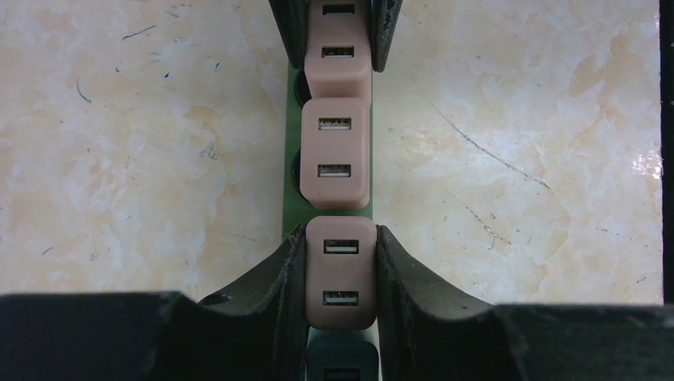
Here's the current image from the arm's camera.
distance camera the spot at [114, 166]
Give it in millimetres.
217 mm
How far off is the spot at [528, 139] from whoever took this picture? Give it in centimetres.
20 cm
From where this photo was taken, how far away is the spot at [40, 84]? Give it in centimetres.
23 cm
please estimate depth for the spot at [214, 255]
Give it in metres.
0.20 m
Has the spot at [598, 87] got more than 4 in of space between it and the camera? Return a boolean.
True
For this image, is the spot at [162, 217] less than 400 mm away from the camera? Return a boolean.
True
